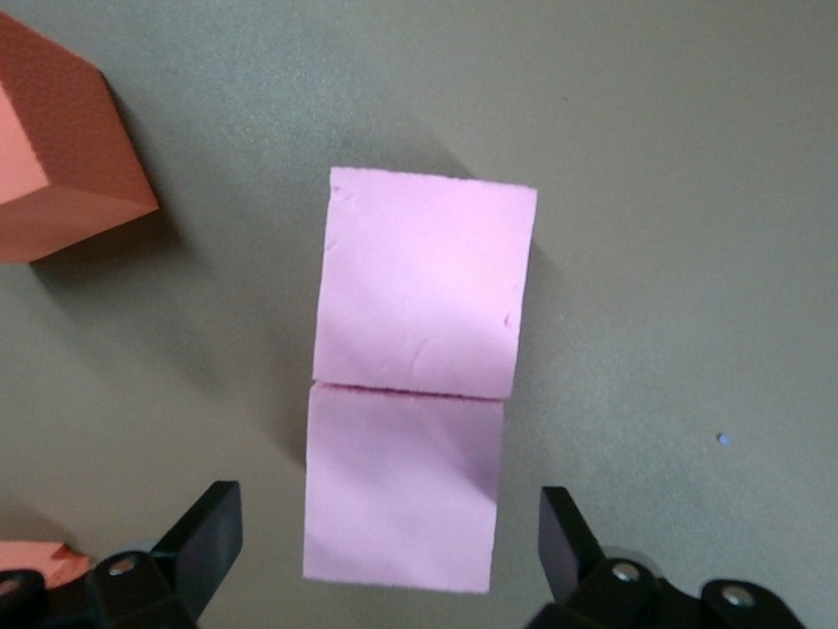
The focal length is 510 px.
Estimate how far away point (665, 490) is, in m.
0.217
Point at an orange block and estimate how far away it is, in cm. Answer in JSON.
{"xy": [54, 560], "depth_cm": 21.3}
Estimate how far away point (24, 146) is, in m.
0.146
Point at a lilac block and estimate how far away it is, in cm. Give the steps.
Position in the image: (402, 465)
Endpoints: (392, 584), (408, 395)
Apparent size = sqrt((408 - 392)^2 + (584 - 395)^2) = 190 px
Actual size: about 6.1 cm
Depth = focal length * actual size / apparent size = 510 * 6.1 / 190 = 16.4 cm
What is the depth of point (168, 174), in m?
0.204
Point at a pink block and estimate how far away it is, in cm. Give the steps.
Position in the image: (426, 256)
Endpoints: (413, 391), (435, 176)
Apparent size = sqrt((435 - 413)^2 + (391 - 176)^2) = 216 px
Actual size: about 6.3 cm
Depth = focal length * actual size / apparent size = 510 * 6.3 / 216 = 14.9 cm
